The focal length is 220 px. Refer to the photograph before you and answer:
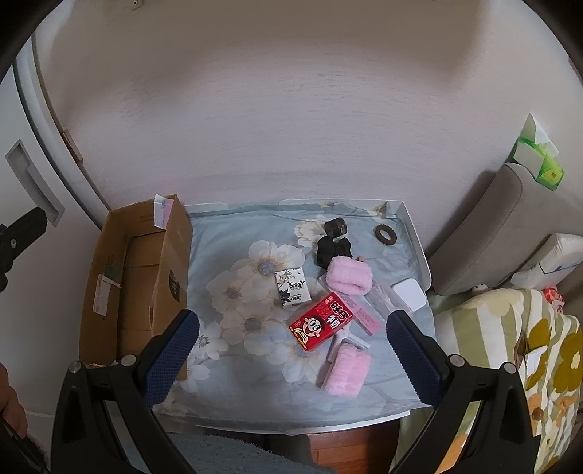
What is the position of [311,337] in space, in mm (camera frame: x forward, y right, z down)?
(291, 29, 123)

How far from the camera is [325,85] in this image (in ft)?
0.790

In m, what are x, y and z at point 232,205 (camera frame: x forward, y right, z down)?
(0.440, -0.117, -0.086)

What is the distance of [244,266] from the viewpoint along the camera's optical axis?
1.253 feet

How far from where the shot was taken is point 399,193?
38.5 centimetres

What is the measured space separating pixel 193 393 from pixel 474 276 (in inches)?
26.05

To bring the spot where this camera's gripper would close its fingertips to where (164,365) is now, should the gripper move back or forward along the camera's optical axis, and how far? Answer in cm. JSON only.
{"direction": "back", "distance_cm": 5.9}

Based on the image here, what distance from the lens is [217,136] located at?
31.4cm

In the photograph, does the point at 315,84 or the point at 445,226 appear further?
the point at 445,226

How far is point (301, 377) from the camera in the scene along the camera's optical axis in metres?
0.287

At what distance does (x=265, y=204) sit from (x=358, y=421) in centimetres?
42.5

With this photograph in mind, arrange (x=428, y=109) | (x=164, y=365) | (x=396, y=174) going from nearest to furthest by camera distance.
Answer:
1. (x=164, y=365)
2. (x=428, y=109)
3. (x=396, y=174)

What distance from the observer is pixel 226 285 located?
0.363 metres

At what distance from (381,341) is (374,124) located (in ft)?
1.082

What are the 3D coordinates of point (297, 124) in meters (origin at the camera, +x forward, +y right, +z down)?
(0.303, 0.011, -0.185)

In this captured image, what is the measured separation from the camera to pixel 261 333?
321 mm

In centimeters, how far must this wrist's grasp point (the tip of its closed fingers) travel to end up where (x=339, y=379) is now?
19.3

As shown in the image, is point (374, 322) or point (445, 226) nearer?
point (374, 322)

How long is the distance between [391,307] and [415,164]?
241 mm

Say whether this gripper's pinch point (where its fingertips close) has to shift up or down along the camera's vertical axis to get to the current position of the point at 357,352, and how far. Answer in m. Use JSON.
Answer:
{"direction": "down", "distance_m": 0.111}

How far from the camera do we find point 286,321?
1.084 feet

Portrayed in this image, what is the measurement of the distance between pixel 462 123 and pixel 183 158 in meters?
0.480

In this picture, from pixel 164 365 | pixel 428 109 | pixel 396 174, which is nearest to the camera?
pixel 164 365

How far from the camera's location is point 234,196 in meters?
0.423

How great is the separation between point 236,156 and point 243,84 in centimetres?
13.1

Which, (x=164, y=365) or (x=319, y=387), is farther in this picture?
(x=319, y=387)

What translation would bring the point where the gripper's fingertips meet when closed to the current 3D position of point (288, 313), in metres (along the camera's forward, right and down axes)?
(0.208, -0.003, 0.064)
